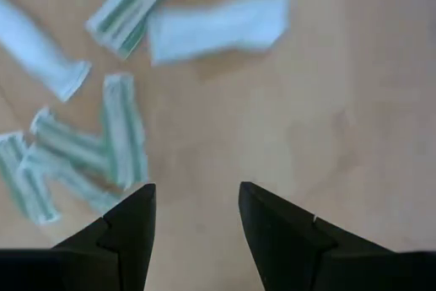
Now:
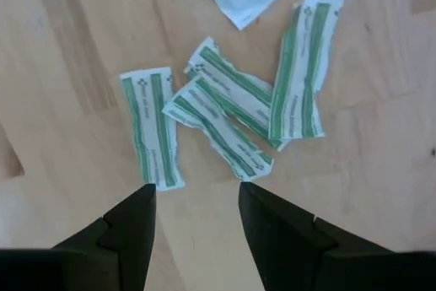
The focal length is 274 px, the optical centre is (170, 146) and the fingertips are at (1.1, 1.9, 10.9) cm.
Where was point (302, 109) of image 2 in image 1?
[130, 159]
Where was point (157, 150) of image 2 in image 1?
[31, 194]
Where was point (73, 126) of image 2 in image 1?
out of view
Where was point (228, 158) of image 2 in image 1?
[85, 198]
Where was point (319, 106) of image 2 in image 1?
[145, 155]
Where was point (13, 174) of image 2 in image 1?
out of view
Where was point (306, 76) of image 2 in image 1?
[127, 135]
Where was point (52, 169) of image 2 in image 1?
out of view
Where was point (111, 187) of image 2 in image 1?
[4, 223]
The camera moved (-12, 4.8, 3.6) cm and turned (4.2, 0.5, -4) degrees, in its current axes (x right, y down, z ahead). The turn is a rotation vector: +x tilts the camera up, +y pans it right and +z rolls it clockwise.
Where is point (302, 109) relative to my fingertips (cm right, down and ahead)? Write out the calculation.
In image 1: (130, 159)
Lens distortion: small
Without the rotation = (130, 159) rotated by (-4.2, -0.5, 4) degrees = (126, 176)
Parallax in x = 126 − 302 = -176 px
Pixels from centre = 126 − 170 = -44 px
Depth = (focal length × move right − pixels from centre × move ahead) / parallax = (274 × (-12) − (-44) × 3.6) / (-176) = (-3288 − (-158.4)) / (-176) = -3129.6 / (-176) = 17.8 cm
Right of the camera = (x − centre x) × depth / focal length = (302 − 170) × 17.8 / 274 = 8.6 cm
Down from the camera = (y − centre y) × depth / focal length = (109 − 146) × 17.8 / 274 = -2.4 cm
Offset = (right, down, depth) − fingertips = (8.6, -2.4, 17.8) − (1.1, 1.9, 10.9) = (7.5, -4.3, 6.9) cm
Between the fingers? no
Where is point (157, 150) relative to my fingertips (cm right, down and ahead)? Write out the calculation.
In image 1: (31, 194)
Lens distortion: small
Without the rotation = (31, 194) rotated by (-4.2, -0.5, 4) degrees = (22, 205)
Parallax in x = 22 − 157 = -135 px
Pixels from centre = 22 − 170 = -148 px
Depth = (focal length × move right − pixels from centre × move ahead) / parallax = (274 × (-12) − (-148) × 3.6) / (-135) = (-3288 − (-532.8)) / (-135) = -2755.2 / (-135) = 20.4 cm
Right of the camera = (x − centre x) × depth / focal length = (157 − 170) × 20.4 / 274 = -1.0 cm
Down from the camera = (y − centre y) × depth / focal length = (150 − 146) × 20.4 / 274 = 0.3 cm
Offset = (right, down, depth) − fingertips = (-1.0, 0.3, 20.4) − (1.1, 1.9, 10.9) = (-2.1, -1.6, 9.5) cm
Between the fingers? no
